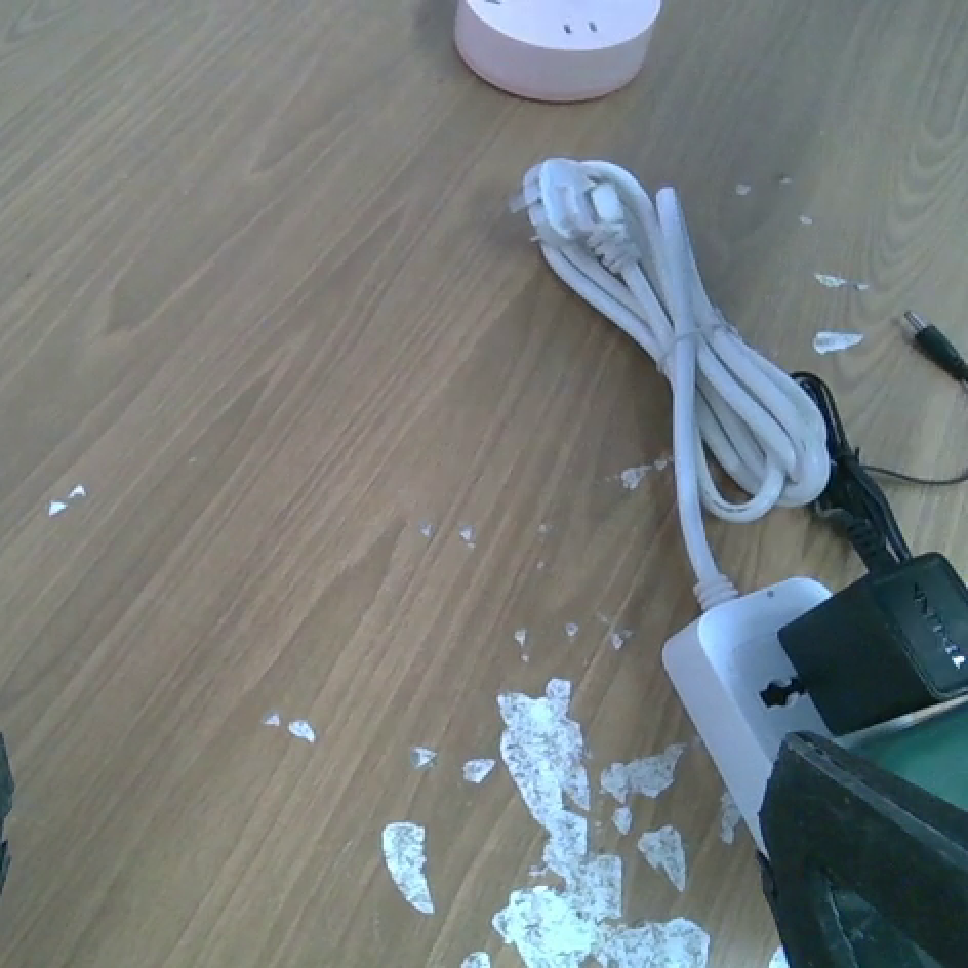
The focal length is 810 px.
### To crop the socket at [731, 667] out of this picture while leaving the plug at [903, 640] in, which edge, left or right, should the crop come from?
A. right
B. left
B

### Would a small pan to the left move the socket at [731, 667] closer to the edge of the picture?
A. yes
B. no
A

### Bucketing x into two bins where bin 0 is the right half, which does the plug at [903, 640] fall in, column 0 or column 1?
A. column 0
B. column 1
A

